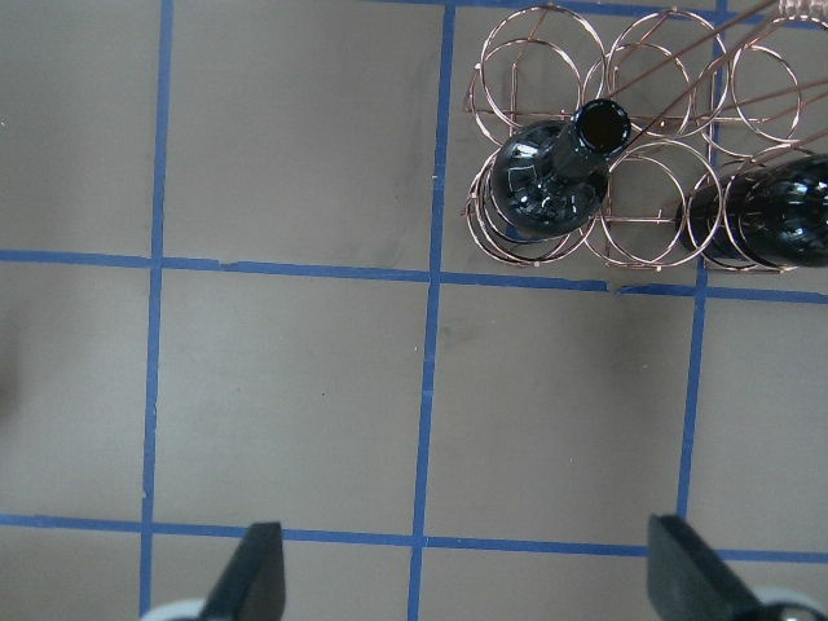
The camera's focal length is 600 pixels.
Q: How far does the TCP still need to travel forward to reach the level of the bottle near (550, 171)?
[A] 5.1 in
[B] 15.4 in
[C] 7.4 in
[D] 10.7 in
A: [C]
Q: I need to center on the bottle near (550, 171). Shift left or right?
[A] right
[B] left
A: [A]
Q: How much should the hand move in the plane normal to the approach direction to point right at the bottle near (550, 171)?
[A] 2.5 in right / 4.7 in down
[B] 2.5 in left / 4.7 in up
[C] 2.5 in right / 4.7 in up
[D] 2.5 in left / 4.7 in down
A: [C]
